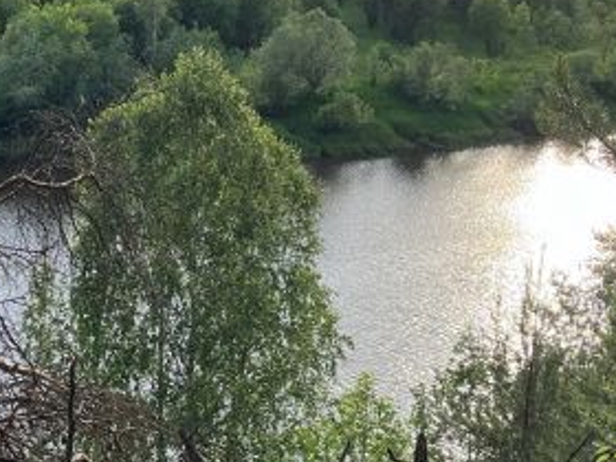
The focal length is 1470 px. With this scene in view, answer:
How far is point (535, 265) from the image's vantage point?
94.5 ft

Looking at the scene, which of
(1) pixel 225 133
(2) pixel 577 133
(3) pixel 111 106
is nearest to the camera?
(2) pixel 577 133

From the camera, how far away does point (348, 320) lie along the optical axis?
25.4m

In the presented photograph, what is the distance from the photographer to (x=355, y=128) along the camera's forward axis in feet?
135

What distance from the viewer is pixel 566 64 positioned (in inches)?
259

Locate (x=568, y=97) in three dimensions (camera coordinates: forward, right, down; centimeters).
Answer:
(625, 107, -55)

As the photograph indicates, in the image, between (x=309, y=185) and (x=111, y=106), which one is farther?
(x=309, y=185)

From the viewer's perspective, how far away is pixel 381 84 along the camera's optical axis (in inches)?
1794

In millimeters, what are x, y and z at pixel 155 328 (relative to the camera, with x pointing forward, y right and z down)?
(18490, -1938, 1240)

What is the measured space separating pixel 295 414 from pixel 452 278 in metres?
8.71

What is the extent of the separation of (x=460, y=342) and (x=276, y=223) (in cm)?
402

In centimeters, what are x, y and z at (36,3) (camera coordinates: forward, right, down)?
(4673, -871, -731)

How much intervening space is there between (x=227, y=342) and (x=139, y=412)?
13.3 meters

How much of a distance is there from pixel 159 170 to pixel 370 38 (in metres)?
38.5

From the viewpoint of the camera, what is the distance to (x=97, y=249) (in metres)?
6.03

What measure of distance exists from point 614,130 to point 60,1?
134 ft

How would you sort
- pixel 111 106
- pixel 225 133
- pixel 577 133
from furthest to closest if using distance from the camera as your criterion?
pixel 225 133
pixel 111 106
pixel 577 133

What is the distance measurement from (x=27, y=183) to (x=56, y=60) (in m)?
26.9

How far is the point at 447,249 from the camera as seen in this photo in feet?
96.0

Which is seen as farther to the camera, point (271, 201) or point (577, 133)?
point (271, 201)

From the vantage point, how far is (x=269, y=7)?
4939cm

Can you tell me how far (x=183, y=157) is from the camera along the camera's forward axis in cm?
1902
